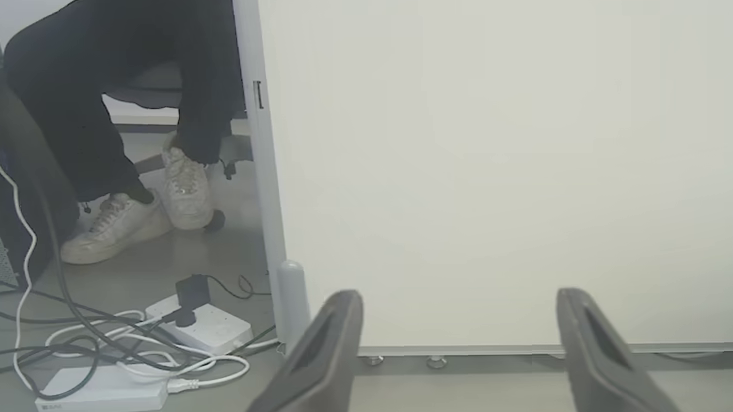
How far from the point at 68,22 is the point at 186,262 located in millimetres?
604

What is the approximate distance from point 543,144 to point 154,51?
1.100 meters

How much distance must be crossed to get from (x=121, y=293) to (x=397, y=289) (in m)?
0.759

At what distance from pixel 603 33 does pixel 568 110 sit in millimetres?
107

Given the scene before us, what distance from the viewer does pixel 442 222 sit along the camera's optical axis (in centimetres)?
74.6

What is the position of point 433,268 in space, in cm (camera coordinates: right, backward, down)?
(10.8, -77.7, 10.0)

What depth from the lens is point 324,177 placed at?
74.0cm

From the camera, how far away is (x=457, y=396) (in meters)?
0.819

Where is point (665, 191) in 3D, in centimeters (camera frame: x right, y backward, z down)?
(46.1, -69.1, -2.8)

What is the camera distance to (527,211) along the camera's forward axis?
0.726 metres

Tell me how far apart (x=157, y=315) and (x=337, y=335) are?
109.1 centimetres

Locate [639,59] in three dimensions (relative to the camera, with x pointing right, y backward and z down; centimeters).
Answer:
(37.1, -63.3, -20.5)

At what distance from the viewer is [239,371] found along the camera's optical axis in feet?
3.049

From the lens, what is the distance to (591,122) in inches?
26.36

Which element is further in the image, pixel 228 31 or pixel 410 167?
pixel 228 31

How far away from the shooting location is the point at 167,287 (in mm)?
1252

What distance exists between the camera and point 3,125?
4.049 feet

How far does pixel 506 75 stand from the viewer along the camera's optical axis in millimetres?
661

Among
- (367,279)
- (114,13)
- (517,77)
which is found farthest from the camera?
(114,13)

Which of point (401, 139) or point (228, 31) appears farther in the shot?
point (228, 31)

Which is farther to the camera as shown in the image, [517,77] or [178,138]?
[178,138]

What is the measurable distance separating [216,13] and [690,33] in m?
1.092

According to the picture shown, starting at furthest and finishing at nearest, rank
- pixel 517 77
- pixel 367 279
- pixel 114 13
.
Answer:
1. pixel 114 13
2. pixel 367 279
3. pixel 517 77
